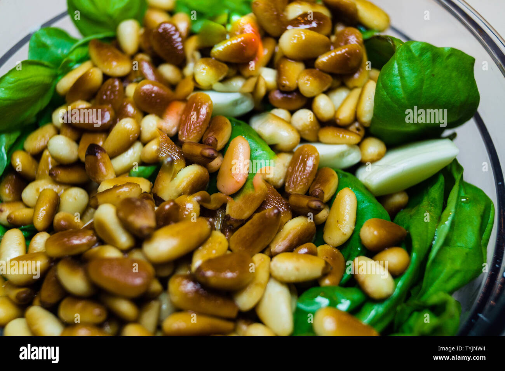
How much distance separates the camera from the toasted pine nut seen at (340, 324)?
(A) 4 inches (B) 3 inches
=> A
